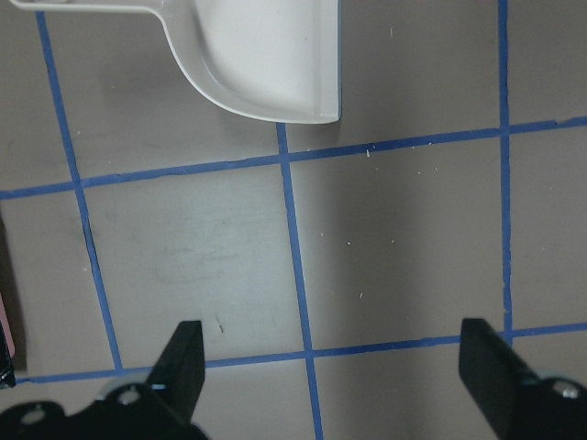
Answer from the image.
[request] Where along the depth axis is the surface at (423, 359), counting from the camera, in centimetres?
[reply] 52.2
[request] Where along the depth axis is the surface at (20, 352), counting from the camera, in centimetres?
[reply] 53.8
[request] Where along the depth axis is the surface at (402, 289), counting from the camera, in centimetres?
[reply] 50.4
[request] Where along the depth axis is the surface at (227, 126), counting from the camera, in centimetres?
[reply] 47.0
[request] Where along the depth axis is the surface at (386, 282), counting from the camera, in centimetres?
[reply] 50.3
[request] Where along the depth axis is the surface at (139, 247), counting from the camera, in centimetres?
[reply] 50.3
